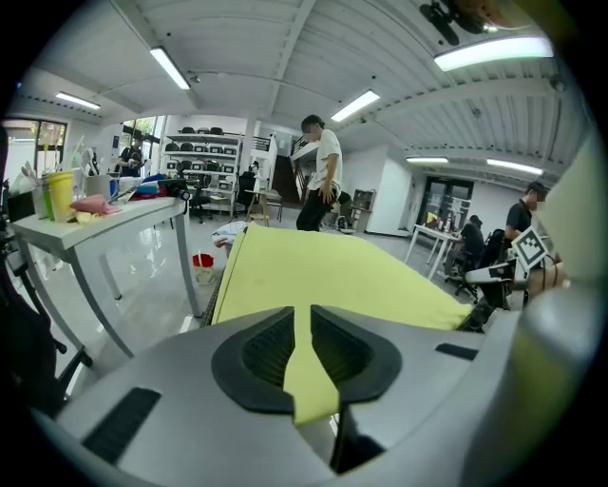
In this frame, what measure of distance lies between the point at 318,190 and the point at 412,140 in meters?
3.623

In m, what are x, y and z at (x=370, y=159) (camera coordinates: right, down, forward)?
(2.158, -2.451, 3.849)

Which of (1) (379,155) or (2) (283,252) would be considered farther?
(1) (379,155)

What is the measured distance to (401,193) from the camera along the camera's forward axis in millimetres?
3928

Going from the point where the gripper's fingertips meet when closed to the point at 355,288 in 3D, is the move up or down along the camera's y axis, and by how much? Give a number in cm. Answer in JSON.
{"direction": "down", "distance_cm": 6.5}

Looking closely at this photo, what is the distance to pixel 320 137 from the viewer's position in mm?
1233

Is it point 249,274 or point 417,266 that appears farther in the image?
point 417,266

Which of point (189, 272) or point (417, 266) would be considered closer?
point (189, 272)

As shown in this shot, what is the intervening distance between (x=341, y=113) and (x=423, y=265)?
10.734ft

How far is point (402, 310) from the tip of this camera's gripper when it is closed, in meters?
0.279

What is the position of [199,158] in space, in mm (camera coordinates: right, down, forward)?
(-2494, -1954, 2784)

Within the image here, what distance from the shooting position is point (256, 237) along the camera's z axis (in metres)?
0.494

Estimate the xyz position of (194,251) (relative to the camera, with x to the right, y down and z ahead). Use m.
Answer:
(-1.270, 0.158, 1.466)

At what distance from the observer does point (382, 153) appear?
135.03 inches

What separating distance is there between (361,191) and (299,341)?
4786 millimetres

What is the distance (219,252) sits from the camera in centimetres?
157.9

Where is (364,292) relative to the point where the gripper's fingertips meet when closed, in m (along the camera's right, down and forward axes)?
(0.137, 0.072, 0.193)

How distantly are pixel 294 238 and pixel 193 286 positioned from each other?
62.9cm

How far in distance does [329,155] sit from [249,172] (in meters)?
2.695

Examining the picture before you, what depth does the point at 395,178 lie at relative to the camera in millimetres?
3674

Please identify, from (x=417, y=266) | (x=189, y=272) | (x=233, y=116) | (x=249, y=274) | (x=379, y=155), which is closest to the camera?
(x=249, y=274)

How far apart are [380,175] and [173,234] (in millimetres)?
4881

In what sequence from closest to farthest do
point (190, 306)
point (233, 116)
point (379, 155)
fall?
1. point (190, 306)
2. point (233, 116)
3. point (379, 155)

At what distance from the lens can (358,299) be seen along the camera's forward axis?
0.913 ft

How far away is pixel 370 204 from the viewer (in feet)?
12.840

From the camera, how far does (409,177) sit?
12.497 feet

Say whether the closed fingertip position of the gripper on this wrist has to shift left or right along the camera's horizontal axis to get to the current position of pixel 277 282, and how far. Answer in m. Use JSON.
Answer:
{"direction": "left", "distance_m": 0.057}
